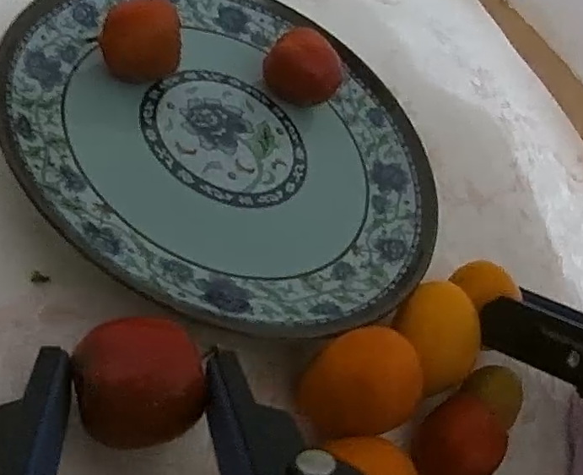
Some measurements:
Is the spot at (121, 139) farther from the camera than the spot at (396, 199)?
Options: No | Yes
No
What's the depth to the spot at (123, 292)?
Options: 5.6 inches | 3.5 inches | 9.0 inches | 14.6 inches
5.6 inches
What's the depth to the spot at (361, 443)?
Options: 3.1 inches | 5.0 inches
5.0 inches
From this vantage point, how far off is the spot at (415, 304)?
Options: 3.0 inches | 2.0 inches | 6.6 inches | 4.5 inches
6.6 inches
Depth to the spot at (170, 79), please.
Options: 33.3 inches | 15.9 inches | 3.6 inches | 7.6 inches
7.6 inches
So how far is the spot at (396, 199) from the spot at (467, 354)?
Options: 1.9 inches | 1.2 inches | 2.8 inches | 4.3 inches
2.8 inches
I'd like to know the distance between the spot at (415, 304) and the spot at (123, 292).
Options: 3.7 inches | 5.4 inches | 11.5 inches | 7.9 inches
3.7 inches
